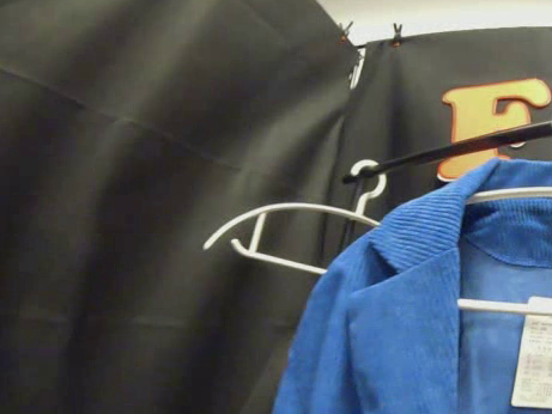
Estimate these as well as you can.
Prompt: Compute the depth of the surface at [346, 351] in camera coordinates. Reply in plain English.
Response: Approximately 22.2 centimeters.

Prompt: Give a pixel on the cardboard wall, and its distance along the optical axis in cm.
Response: I don't see the cardboard wall anywhere in the frame.

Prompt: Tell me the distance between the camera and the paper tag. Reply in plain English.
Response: Approximately 18.7 centimeters.

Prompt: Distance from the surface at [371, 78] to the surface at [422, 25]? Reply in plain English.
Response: Just about 28.5 centimeters.

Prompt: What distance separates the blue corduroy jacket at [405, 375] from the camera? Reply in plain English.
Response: That's 18.6 centimeters.

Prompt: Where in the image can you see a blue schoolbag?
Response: I'd need a view that shows the blue schoolbag, and this one doesn't.

